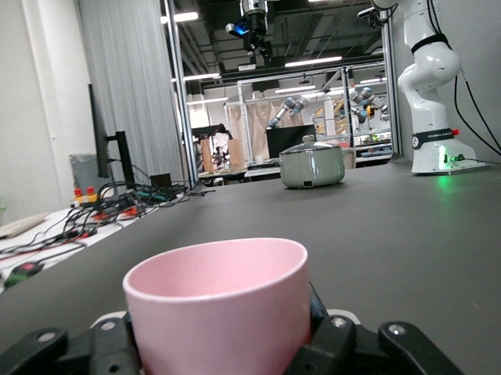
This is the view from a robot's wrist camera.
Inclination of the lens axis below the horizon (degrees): 6
